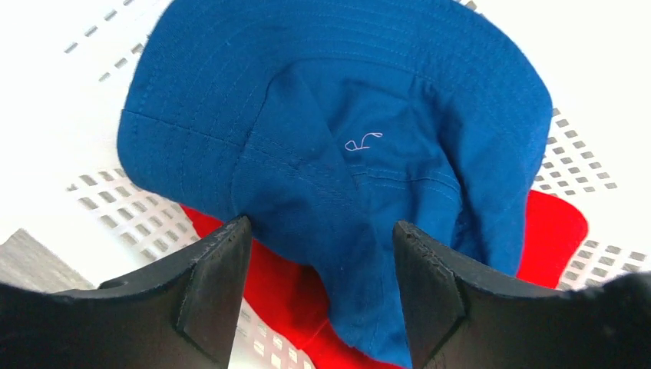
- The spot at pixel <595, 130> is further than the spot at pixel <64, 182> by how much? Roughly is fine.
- 10 cm
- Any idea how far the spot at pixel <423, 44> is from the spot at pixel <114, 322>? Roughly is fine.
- 21 cm
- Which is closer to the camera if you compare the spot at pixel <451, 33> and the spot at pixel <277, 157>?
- the spot at pixel <277, 157>
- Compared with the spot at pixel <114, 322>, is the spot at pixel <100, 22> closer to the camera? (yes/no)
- no
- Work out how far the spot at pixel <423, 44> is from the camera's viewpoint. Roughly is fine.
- 21 cm
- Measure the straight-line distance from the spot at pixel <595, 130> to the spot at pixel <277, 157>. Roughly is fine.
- 22 cm
